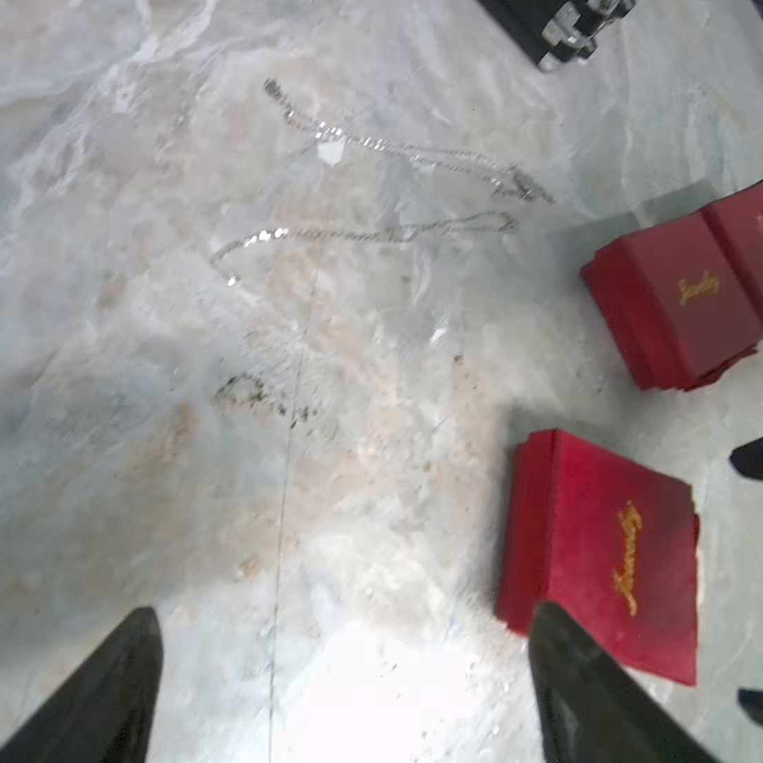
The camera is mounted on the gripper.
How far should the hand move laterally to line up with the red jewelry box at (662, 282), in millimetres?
right: 182 millimetres

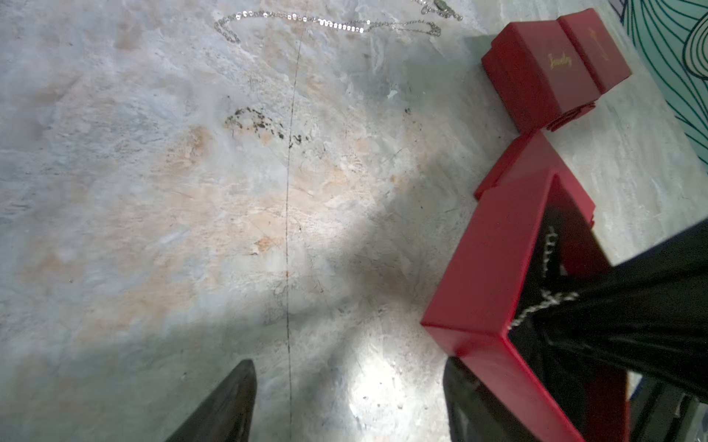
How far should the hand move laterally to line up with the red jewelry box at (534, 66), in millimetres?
right: 153 millimetres

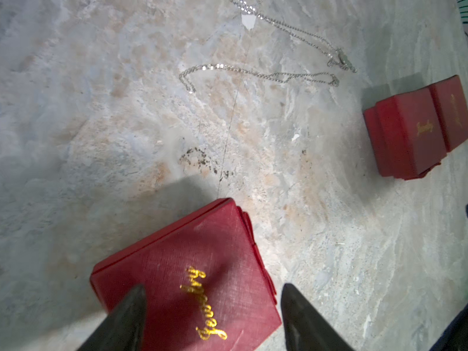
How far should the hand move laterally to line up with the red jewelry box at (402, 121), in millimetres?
right: 204 millimetres

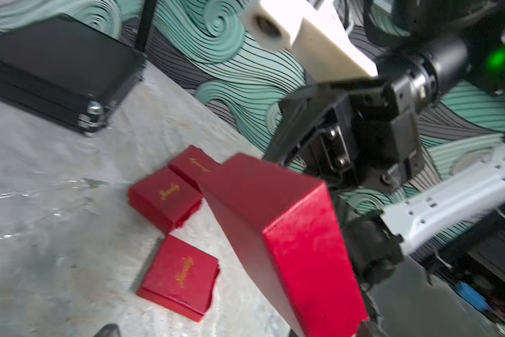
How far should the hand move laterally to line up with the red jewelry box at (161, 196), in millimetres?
left: 114 millimetres

